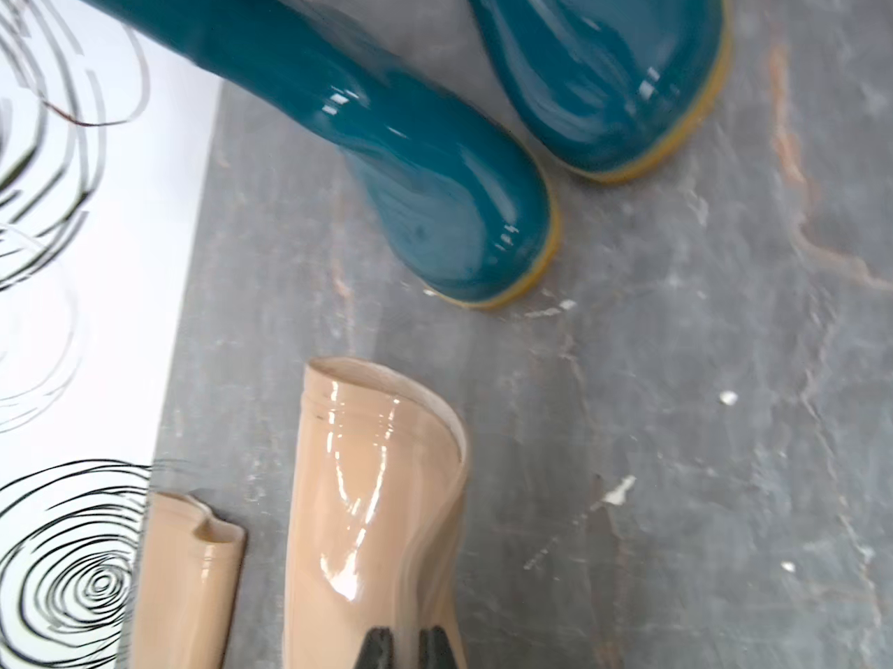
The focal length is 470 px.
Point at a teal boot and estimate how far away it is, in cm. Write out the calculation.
Position in the image: (604, 31)
Edges: (495, 68), (728, 68)
Size in the image = 728 - 495 = 233 px
True size ≈ 9.1 cm
Depth = focal length × true size / size in the image = 470 × 9.1 / 233 = 18.4 cm
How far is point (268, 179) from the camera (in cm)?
44.4
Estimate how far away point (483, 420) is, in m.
0.26
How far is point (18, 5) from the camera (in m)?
0.44
